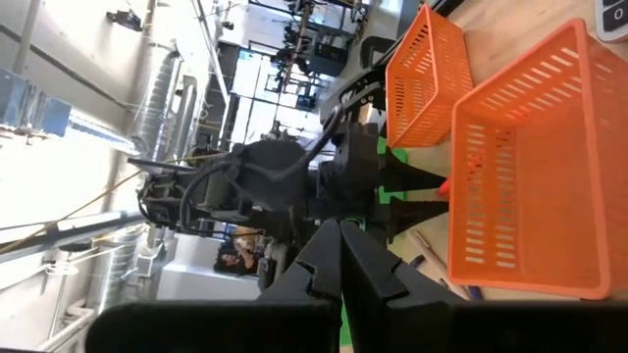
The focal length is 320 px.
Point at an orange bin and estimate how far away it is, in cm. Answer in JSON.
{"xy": [415, 86], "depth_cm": 45.9}
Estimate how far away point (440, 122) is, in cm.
35.7
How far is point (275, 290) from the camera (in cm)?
6.2
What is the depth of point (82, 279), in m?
3.514
